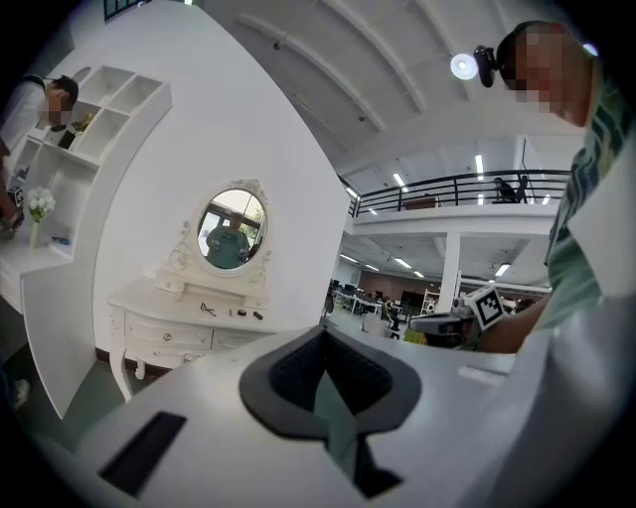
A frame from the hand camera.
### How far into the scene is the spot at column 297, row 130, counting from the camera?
Around 1.17 meters

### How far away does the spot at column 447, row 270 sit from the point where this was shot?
Around 1.93 meters

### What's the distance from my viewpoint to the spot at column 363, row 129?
Around 3.83 meters

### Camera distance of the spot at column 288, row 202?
Around 1.18 meters

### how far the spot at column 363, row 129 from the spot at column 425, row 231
Around 3.86 meters

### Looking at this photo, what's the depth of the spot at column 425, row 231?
Around 2.33 meters

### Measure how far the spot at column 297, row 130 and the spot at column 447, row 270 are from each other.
Around 2.75 meters

